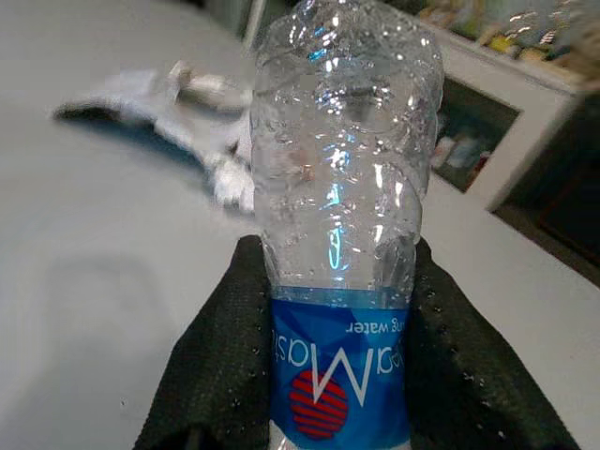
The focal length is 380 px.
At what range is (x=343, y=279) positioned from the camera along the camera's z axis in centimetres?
6.8

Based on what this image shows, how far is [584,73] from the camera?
2.795ft

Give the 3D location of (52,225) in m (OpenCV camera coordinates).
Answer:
(-0.145, 0.003, 0.221)

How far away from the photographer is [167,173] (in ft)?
1.02

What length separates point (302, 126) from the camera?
8.5cm

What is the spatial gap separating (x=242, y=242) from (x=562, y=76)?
1.01m

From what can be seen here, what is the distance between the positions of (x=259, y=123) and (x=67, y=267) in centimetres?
16.5

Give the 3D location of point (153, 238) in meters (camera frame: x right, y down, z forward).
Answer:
(-0.095, 0.012, 0.244)

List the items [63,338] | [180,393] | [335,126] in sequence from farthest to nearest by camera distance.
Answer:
[63,338] → [335,126] → [180,393]

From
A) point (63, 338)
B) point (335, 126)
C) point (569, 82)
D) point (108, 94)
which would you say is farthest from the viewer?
point (569, 82)

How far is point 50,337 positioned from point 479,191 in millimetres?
953

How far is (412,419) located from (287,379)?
0.95 inches

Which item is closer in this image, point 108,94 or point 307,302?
point 307,302

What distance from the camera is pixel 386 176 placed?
0.263 ft

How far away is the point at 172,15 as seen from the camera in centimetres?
80.0

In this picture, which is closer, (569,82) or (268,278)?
(268,278)

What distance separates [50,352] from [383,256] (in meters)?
0.16

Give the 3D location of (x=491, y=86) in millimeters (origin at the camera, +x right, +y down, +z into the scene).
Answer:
(446, -314, 896)

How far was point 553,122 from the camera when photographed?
83.0 cm

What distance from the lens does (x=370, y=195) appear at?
7.7cm

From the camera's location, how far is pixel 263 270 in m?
0.08

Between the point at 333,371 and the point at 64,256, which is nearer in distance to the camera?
the point at 333,371

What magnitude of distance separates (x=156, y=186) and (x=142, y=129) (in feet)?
0.30
